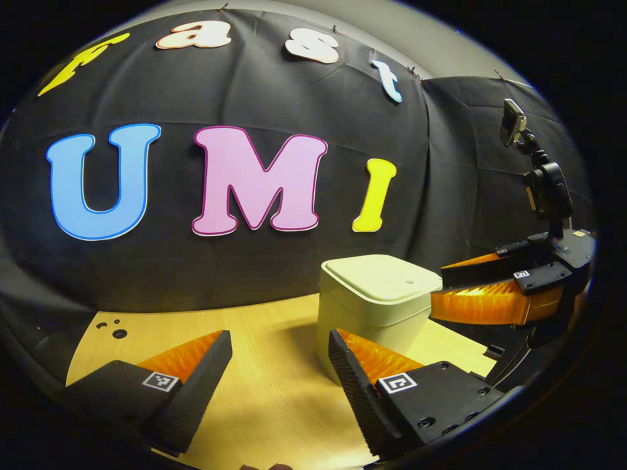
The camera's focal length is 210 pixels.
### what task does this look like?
Two-gripper handling of a lidded bin

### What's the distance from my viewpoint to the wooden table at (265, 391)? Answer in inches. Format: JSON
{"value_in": 12.5}

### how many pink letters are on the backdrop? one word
One

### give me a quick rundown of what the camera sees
A fisheye view of a light wooden table with a pale lidded bin on it, and a gripper with black and orange fingers in the foreground. Another similar gripper reaches in from the right next to the bin. Behind the table is a black cloth backdrop with colorful letters reading "Fast UMI".

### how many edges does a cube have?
12 edges

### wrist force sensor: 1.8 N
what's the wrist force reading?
The wrist force sensor reads 1.8 N.

